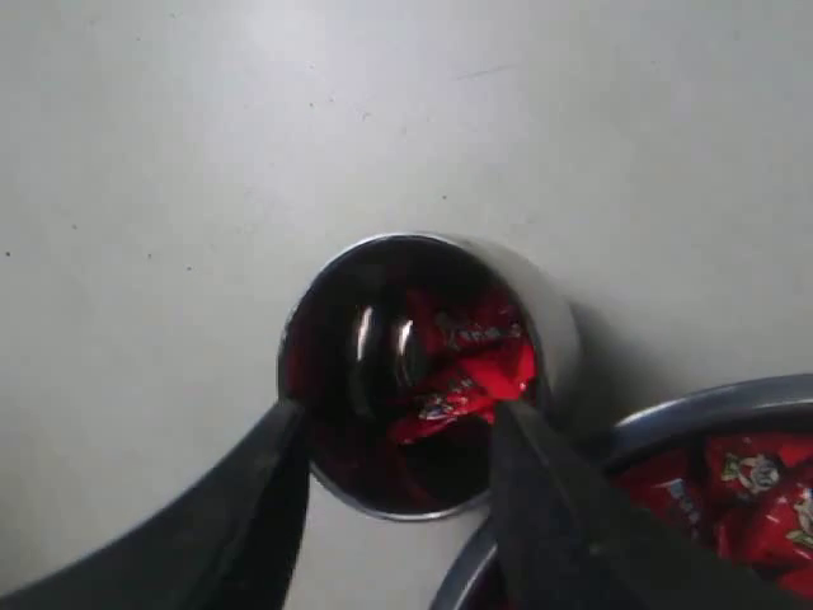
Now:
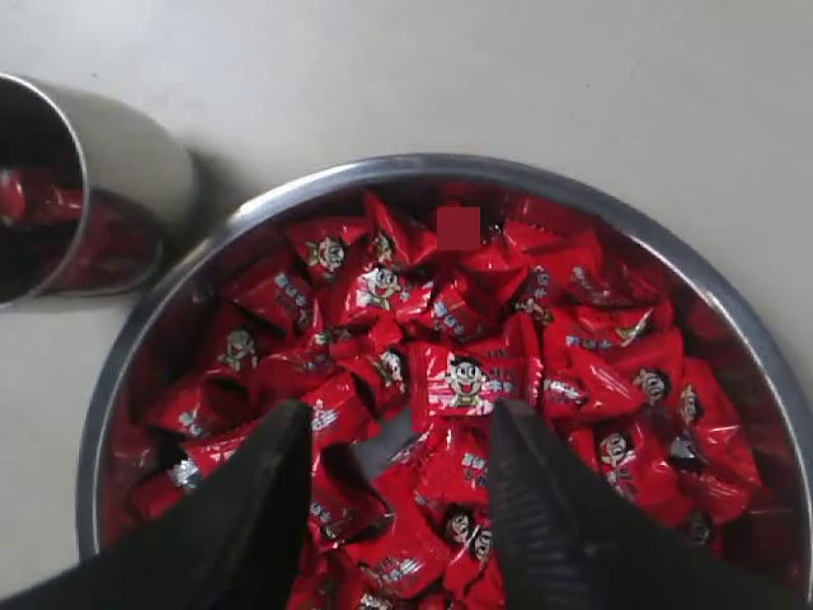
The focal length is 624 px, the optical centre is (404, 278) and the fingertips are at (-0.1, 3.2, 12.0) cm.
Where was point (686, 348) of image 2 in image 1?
out of view
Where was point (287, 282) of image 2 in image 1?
[683, 494]
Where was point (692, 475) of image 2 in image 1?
out of view
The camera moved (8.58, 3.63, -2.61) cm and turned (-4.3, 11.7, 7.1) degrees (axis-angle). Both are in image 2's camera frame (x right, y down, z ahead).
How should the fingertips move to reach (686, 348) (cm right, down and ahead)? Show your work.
Match in image 1: out of view, so can't triangulate
Depth ≈ 20.1 cm
Right of the camera = (x - centre x) * depth / focal length = (686 - 404) * 20.1 / 624 = 9.1 cm
Down from the camera = (y - centre y) * depth / focal length = (348 - 278) * 20.1 / 624 = 2.3 cm
Offset = (right, down, depth) - fingertips = (9.1, 2.3, 20.1) - (-0.1, 3.2, 12.0) = (9.2, -0.9, 8.1) cm
Between the fingers? no
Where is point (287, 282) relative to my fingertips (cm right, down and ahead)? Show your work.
Match in image 1: (683, 494)
Lens distortion: small
With the camera's turn undone = (683, 494) rotated by (4.3, -11.7, -7.1) degrees = (556, 405)
Disparity in x = 556 - 287 = 269 px
Pixels from centre = 556 - 404 = 152 px
Depth = (focal length * move right - pixels from centre * move ahead) / disparity = (624 * 8.58 - 152 * (-2.61)) / 269 = (5353.92 - (-396.72)) / 269 = 5750.64 / 269 = 21.4 cm
Right of the camera = (x - centre x) * depth / focal length = (287 - 404) * 21.4 / 624 = -4.0 cm
Down from the camera = (y - centre y) * depth / focal length = (282 - 278) * 21.4 / 624 = 0.1 cm
Offset = (right, down, depth) - fingertips = (-4.0, 0.1, 21.4) - (-0.1, 3.2, 12.0) = (-3.9, -3.1, 9.4) cm
Between the fingers? no
